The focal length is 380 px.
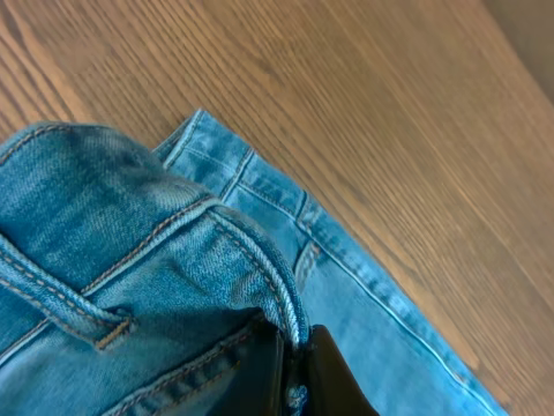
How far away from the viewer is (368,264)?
253 mm

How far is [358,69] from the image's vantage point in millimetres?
296

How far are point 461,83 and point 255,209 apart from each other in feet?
0.770

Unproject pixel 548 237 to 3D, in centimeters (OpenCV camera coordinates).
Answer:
(24.5, 2.7, 32.3)

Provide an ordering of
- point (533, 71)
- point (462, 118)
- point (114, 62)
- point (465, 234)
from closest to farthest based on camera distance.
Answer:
point (114, 62) < point (465, 234) < point (462, 118) < point (533, 71)

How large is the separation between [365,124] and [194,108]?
12.8cm

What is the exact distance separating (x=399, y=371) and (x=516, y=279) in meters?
0.138

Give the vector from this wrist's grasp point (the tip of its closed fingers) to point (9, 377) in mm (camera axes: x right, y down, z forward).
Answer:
(-119, 39, 71)

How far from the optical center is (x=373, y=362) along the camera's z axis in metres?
0.241

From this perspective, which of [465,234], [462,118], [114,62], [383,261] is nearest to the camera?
[114,62]

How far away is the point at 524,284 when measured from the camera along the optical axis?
11.84 inches

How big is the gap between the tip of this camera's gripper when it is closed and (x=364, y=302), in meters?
0.163

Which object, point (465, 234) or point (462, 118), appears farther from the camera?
point (462, 118)

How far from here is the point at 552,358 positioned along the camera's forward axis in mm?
293

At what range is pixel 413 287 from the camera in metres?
0.266

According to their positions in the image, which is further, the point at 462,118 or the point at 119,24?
the point at 462,118

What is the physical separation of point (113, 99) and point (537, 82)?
1.292ft

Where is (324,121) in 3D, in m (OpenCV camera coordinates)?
(0.036, -0.063, 0.275)

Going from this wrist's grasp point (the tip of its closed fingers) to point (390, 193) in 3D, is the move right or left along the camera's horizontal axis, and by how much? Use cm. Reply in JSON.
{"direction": "right", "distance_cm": 8.2}

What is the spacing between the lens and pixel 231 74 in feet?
0.850

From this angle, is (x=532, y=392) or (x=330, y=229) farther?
(x=532, y=392)

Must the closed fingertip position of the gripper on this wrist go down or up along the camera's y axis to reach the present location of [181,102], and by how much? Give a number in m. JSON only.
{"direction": "up", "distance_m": 0.102}

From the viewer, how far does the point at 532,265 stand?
0.308 meters

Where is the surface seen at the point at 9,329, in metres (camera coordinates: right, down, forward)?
(-0.115, 0.053, 0.167)

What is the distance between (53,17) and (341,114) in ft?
0.636

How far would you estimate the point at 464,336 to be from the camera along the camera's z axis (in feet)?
0.886

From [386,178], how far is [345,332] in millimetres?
117
